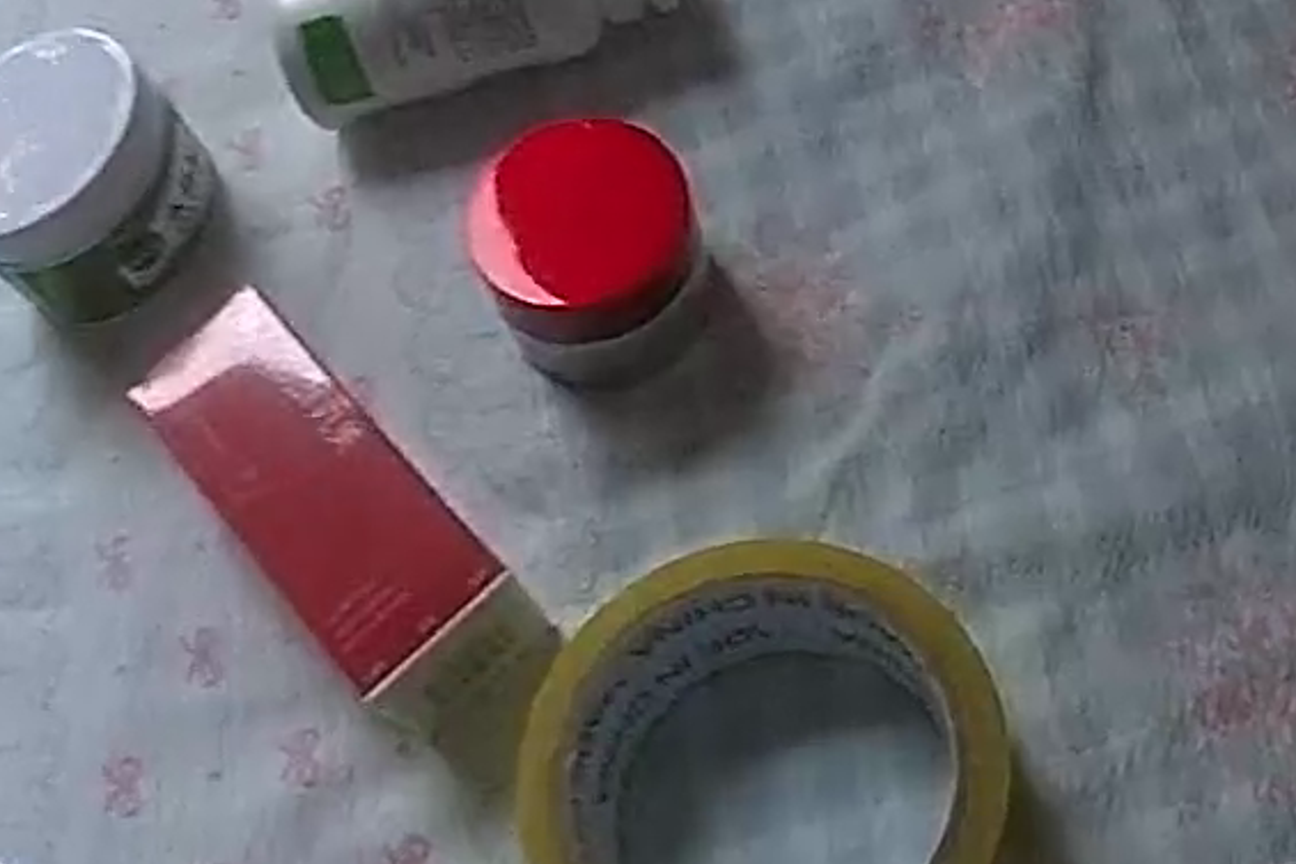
If the white bottle at (425, 10) and the tape were swept rightward together in the camera's view, which of the white bottle at (425, 10) or the tape would be at the back, liable to be bumped from behind?

the white bottle

When adding a border on one side to centre the white bottle at (425, 10), which side is left without a border, left or right?

right

